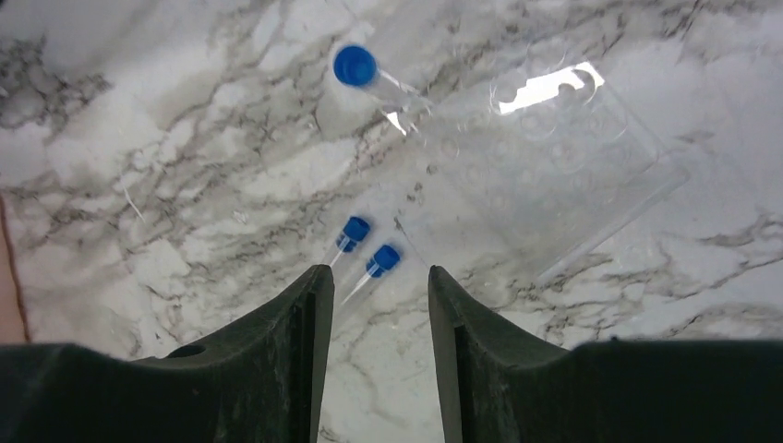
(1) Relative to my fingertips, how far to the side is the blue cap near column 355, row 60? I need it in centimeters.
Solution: Left: 1.5 cm
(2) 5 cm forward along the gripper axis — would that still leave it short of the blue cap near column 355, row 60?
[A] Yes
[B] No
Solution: A
